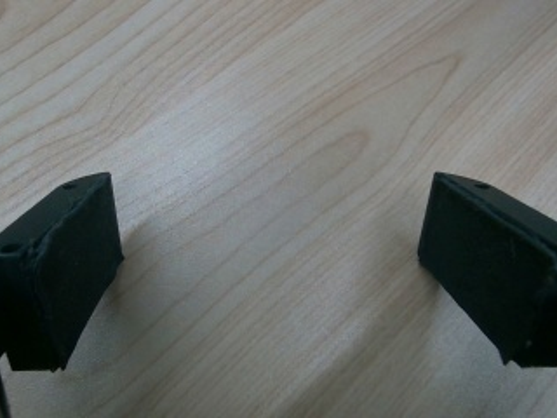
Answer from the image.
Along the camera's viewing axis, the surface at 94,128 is 4.7 inches out.
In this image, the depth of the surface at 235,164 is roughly 4.7 inches.
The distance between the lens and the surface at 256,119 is 4.9 inches.
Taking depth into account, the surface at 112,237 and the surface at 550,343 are 3.6 inches apart.
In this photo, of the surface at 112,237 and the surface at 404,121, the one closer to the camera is the surface at 112,237.
